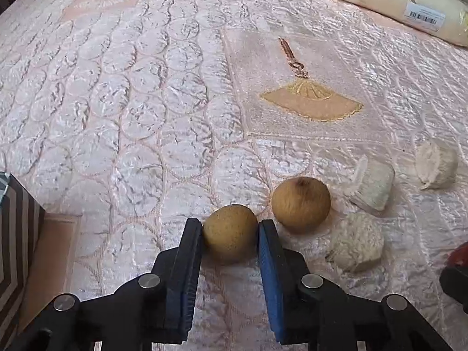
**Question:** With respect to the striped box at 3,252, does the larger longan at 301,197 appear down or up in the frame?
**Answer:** up

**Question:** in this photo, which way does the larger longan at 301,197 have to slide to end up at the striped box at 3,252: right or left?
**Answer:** left

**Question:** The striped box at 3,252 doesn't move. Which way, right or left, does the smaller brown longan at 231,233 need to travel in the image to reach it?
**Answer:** left

